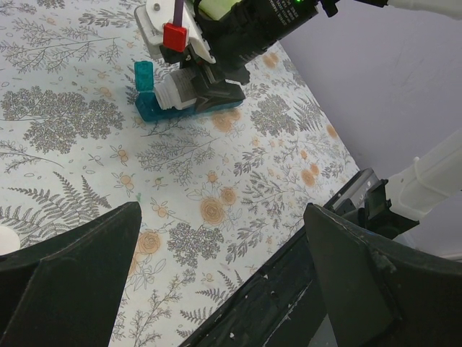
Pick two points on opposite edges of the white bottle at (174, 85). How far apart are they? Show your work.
Physical size ≈ 4.8 cm
Edge pixels: (173, 72), (176, 108)
Size in the image = √((176 - 173)² + (108 - 72)²) = 36 px
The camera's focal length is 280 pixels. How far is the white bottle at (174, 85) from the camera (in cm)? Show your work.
Distance = focal length × physical size / size in the image = 280 × 4.8 / 36 = 37.3 cm
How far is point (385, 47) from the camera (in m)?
0.646
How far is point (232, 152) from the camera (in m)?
0.481
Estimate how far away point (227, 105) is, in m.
0.485
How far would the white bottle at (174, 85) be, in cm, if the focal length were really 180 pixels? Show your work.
Distance = focal length × physical size / size in the image = 180 × 4.8 / 36 = 24.0 cm
